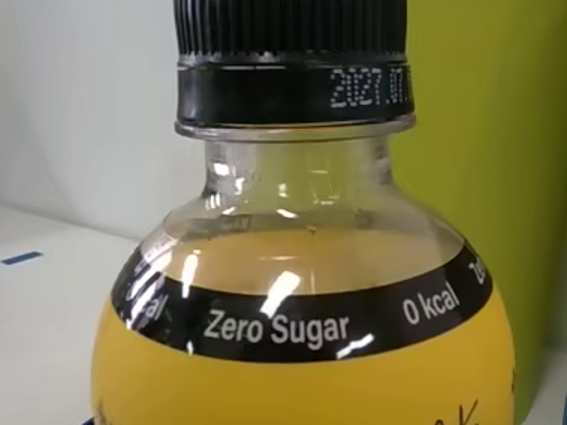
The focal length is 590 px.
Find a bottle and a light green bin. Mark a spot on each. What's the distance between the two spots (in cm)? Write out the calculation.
Bottle: at (302, 422), depth ≈ 6.3 cm
Light green bin: at (504, 69), depth ≈ 21.4 cm
Offset in the image plane ≈ 10.3 cm
Depth offset = 21.4 − 6.3 = 15.1 cm
Total distance = √(offset in the image plane² + depth offset²) = √(10.3² + 15.1²) = 18.3 cm
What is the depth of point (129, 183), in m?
0.617
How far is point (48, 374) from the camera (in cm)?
37.4
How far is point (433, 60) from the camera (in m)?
0.206
